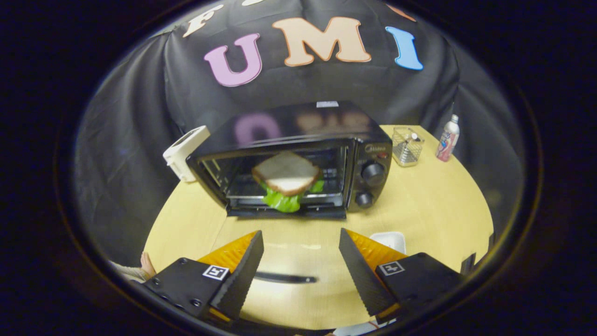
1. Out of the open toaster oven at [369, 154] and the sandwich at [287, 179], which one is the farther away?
It's the sandwich.
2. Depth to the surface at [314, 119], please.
Depth: 247 mm.
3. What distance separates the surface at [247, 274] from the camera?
I'd estimate 82 mm.
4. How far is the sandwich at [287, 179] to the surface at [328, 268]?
Roughly 207 mm.
